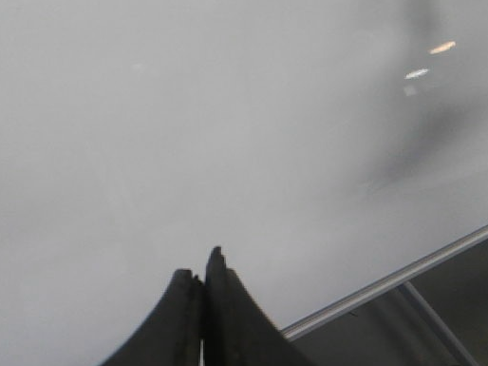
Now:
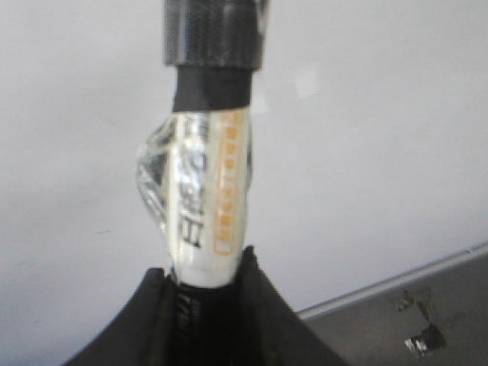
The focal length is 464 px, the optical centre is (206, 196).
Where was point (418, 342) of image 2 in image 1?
out of view
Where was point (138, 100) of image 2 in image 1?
out of view
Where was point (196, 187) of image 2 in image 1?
out of view
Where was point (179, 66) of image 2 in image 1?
out of view
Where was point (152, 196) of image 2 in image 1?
out of view
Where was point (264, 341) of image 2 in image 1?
on the gripper
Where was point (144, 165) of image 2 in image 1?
out of view
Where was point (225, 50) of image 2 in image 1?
out of view
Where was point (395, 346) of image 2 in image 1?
out of view
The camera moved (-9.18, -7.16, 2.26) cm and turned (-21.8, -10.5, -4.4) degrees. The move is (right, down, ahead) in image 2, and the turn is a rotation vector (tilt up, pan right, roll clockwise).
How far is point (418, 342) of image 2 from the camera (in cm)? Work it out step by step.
Same point in image 1: out of view, so can't triangulate
Depth ≈ 101.5 cm
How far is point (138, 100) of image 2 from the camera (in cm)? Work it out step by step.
Same point in image 1: out of view, so can't triangulate
Depth ≈ 21.2 cm
